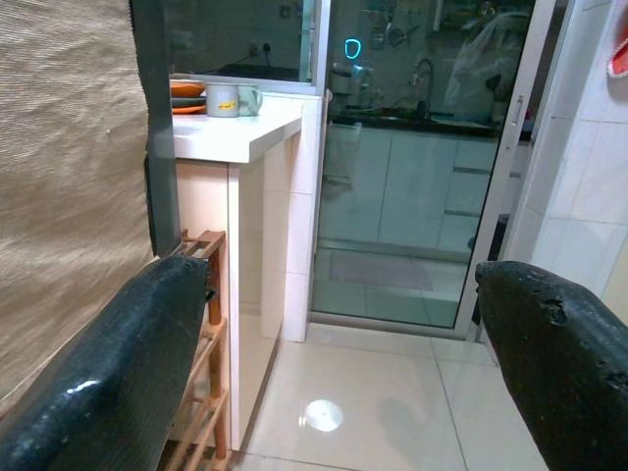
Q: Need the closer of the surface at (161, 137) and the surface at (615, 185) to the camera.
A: The nearer one is the surface at (161, 137).
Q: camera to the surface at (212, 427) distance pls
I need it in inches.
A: It's 30.2 inches away.
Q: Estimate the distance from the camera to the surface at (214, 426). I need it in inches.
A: Close to 30.7 inches.
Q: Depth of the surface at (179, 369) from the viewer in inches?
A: Roughly 3.2 inches from the viewpoint.
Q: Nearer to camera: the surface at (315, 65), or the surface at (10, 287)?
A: That would be the surface at (10, 287).
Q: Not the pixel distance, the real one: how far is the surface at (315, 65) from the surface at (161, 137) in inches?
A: 28.0 inches or so.
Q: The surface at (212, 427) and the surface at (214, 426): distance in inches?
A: Looks like 0.6 inches.
